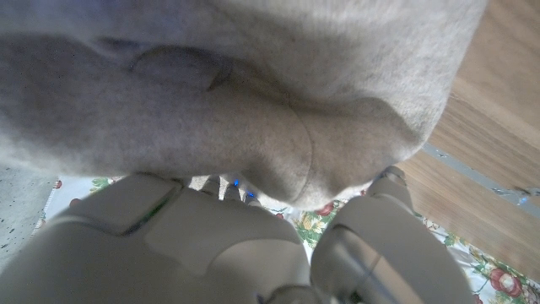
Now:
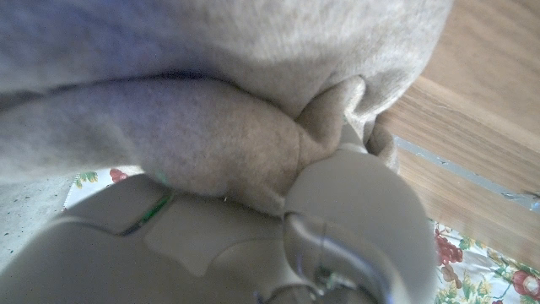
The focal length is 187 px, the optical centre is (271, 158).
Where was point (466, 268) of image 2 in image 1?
hidden
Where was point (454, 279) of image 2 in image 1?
hidden
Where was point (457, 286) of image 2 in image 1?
hidden
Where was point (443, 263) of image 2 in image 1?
hidden
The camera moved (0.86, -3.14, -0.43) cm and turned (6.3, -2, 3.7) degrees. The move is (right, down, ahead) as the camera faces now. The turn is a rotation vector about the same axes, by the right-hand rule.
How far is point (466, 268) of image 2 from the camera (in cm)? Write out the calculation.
Same point in image 1: hidden, so can't triangulate
Estimated depth ≈ 46.4 cm
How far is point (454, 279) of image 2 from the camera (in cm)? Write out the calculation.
Same point in image 1: hidden, so can't triangulate
Estimated depth ≈ 45.8 cm
